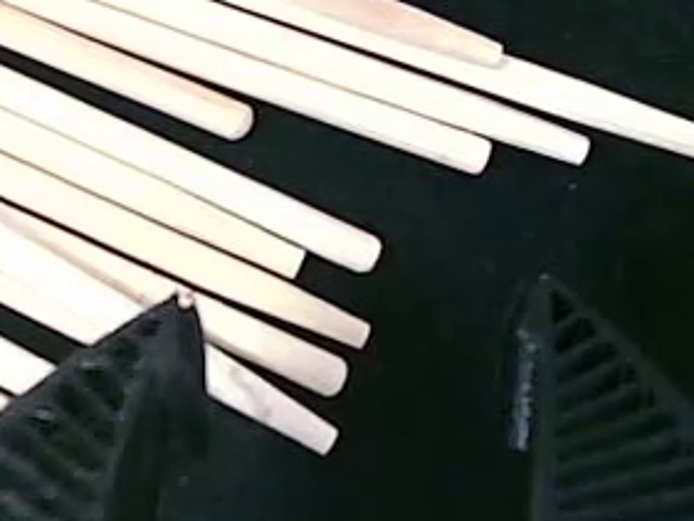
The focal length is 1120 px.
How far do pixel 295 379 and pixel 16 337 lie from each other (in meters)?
0.039

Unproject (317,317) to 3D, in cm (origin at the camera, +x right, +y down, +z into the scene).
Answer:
(-0.4, 0.8, 15.7)

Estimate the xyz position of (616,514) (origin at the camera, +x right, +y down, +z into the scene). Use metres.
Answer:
(0.023, 0.022, 0.100)

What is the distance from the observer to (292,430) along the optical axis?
155mm

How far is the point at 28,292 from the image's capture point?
5.93 inches

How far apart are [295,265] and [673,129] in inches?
2.33

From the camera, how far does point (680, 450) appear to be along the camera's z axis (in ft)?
0.355

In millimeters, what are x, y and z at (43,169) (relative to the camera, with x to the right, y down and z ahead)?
(-42, -13, 152)

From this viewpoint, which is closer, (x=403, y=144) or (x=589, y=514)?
(x=589, y=514)

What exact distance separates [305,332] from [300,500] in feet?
0.075

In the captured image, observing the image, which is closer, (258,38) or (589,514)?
(589,514)

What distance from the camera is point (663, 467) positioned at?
10.6cm

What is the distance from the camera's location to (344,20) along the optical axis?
155 mm

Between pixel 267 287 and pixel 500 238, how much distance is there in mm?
35

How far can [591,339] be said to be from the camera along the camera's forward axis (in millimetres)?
123

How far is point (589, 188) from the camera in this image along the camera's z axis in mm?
167

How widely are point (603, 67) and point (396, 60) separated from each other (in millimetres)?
33

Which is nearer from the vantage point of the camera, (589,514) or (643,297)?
(589,514)

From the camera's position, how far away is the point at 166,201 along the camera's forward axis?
0.154 m

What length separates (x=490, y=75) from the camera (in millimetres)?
161

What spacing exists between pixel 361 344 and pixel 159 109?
0.044m
